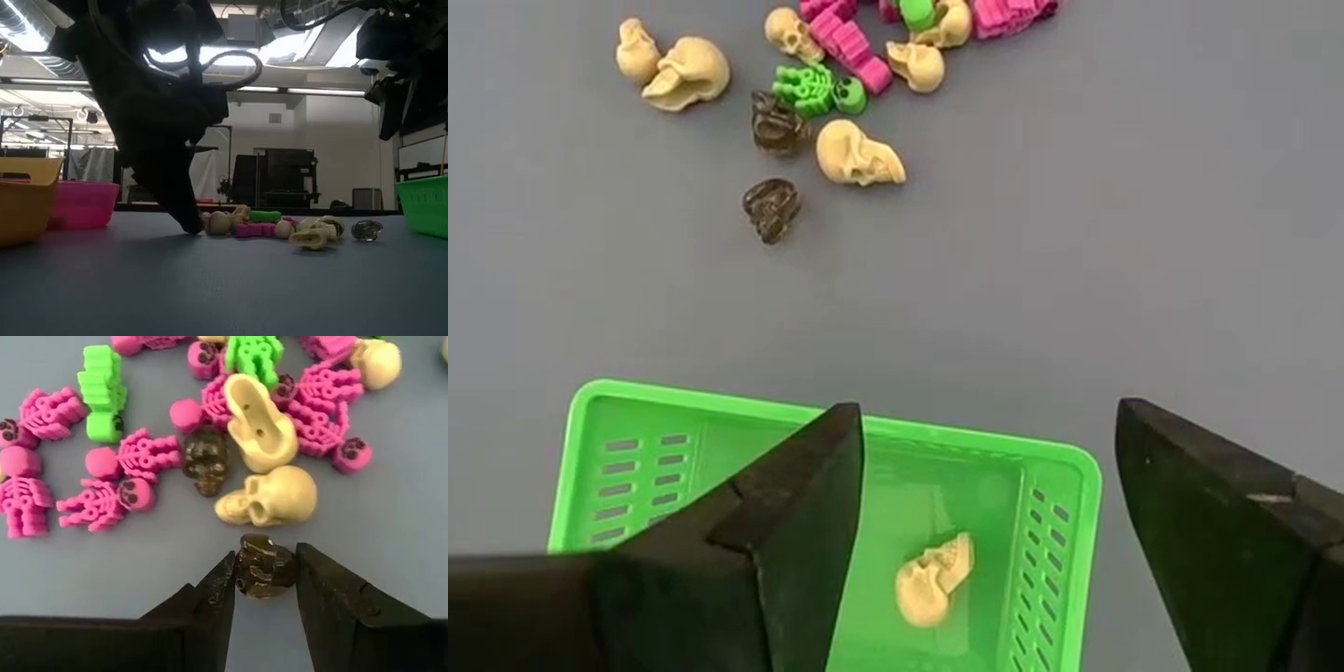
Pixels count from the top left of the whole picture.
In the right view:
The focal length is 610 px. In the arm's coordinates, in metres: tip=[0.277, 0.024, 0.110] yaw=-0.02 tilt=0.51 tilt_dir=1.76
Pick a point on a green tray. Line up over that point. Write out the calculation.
Green tray: at (656, 465)
Spot straight below the gripper: (992, 430)
Offset right in the image ≈ -0.115 m
Offset up in the image ≈ -0.014 m
Image right, in the arm's axes = (cos(yaw), sin(yaw)) = (cos(-0.02), sin(-0.02)) = (1.000, -0.020)
Image up, in the arm's axes = (-sin(yaw), cos(yaw)) = (0.020, 1.000)
Move = offset right × image right + offset up × image up = -0.115 × (1.000, -0.020) + (-0.014) × (0.020, 1.000) = (-0.115, -0.012) m
Goal = tip + move = (0.277, 0.024) + (-0.115, -0.012) = (0.162, 0.012) m
Distance to move = √((-0.115)² + (-0.012)²) = 0.116 m
Already lined up (within 0.02 m)? 0.116 ≥ 0.02, so no
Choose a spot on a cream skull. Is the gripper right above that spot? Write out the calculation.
Cream skull: at (934, 578)
Spot straight below the gripper: (992, 430)
Offset right in the image ≈ -0.019 m
Offset up in the image ≈ -0.049 m
Image right, in the arm's axes = (cos(yaw), sin(yaw)) = (cos(-0.02), sin(-0.02)) = (1.000, -0.020)
Image up, in the arm's axes = (-sin(yaw), cos(yaw)) = (0.020, 1.000)
Move = offset right × image right + offset up × image up = -0.019 × (1.000, -0.020) + (-0.049) × (0.020, 1.000) = (-0.020, -0.049) m
Goal = tip + move = (0.277, 0.024) + (-0.020, -0.049) = (0.257, -0.025) m
Distance to move = √((-0.020)² + (-0.049)²) = 0.053 m
Lined up (within 0.02 m)? 0.053 ≥ 0.02, so no
